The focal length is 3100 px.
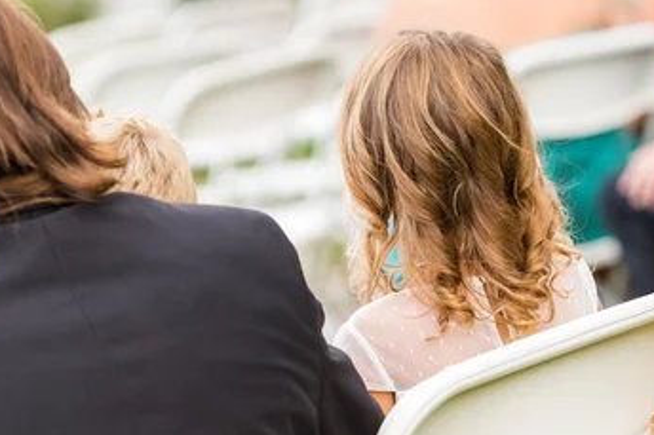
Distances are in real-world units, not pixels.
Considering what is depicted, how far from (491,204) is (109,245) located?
1108mm

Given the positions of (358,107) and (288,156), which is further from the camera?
(288,156)

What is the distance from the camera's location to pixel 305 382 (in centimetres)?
343

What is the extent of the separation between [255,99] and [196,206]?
211 inches

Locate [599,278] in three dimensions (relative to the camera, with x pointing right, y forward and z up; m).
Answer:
(0.88, 10.02, -0.20)

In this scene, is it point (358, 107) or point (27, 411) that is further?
point (358, 107)

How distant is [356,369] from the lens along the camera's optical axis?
12.7 feet

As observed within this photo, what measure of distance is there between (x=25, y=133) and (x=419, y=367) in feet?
3.11

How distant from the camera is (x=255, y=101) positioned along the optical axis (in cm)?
880

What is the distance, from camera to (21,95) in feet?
11.0

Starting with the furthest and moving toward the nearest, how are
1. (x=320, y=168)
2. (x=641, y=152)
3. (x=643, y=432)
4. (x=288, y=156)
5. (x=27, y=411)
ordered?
(x=288, y=156) > (x=320, y=168) > (x=641, y=152) > (x=643, y=432) > (x=27, y=411)

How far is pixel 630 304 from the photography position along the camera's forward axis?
342 cm

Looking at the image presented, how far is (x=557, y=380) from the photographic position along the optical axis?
11.4 feet

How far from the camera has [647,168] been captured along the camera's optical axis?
8.10 metres

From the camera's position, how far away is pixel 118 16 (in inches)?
863

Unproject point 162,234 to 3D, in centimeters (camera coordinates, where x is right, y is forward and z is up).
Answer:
(-18, 330, -2)

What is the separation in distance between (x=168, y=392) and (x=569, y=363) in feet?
1.64

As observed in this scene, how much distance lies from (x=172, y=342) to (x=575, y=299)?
127 cm

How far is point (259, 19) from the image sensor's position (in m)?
14.3

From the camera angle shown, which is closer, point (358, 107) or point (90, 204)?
point (90, 204)

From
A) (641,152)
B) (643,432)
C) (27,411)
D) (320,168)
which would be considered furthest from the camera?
(320,168)

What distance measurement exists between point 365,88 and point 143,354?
3.75 ft

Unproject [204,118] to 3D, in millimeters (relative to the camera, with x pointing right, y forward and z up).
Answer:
(-339, 8570, 273)
